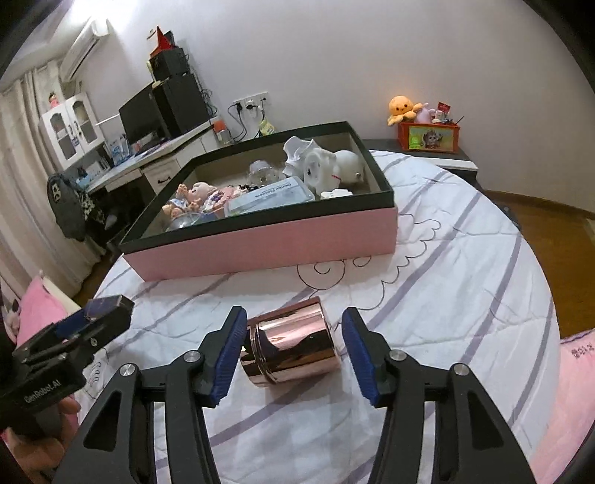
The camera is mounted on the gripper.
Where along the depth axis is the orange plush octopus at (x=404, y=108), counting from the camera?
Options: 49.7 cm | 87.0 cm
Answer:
87.0 cm
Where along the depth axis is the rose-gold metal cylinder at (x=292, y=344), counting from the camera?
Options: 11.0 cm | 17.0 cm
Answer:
11.0 cm
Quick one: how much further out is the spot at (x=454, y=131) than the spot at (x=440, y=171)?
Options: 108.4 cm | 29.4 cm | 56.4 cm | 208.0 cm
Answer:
56.4 cm
